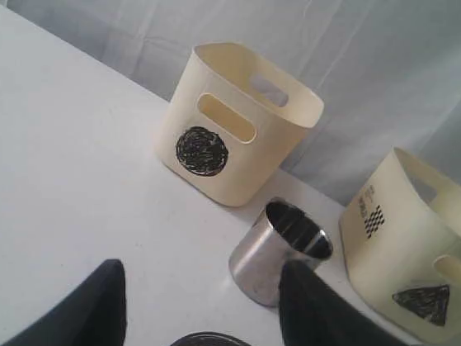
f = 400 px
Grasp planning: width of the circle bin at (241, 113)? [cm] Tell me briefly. About 15.6 cm across.
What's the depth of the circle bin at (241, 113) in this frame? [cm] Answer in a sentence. That's 45.7 cm.
